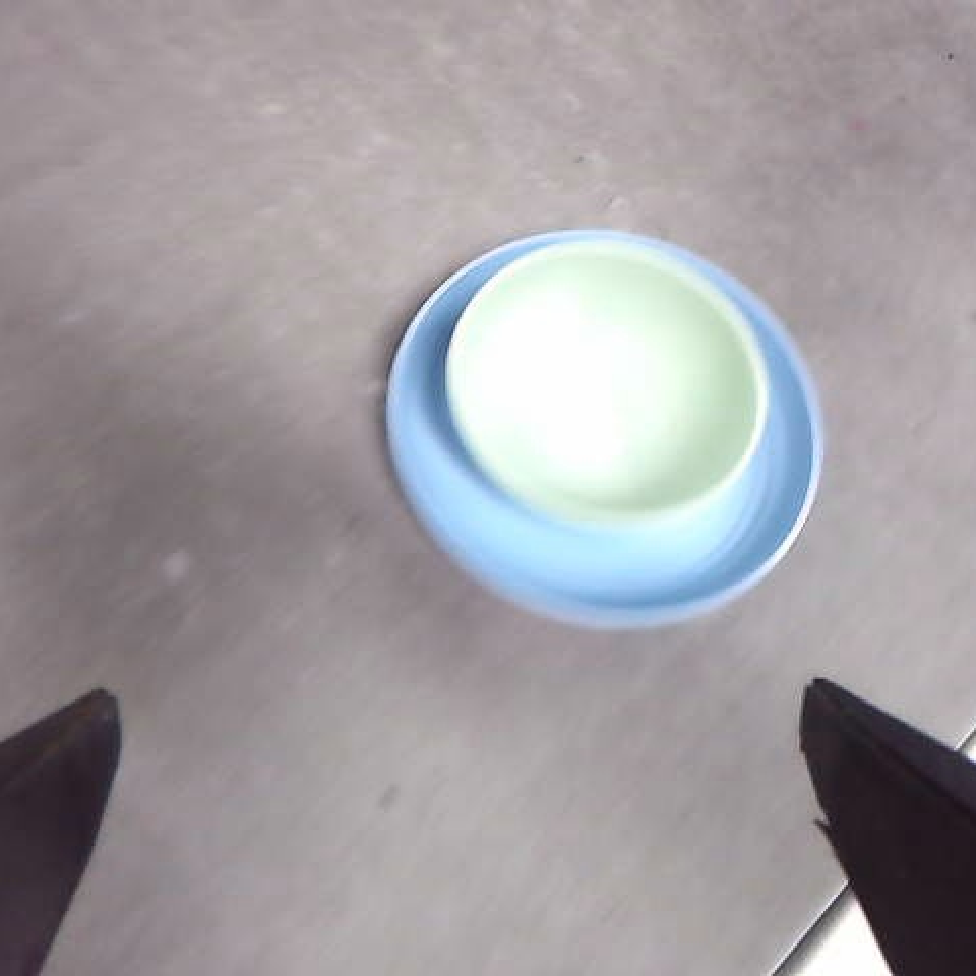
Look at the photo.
- Is the green bowl located at <604, 377>'s width bigger than 19 centimetres? True or false?
- False
- what is distance between the green bowl located at <604, 377> and the blue plate located at <578, 574>
- 10.5 centimetres
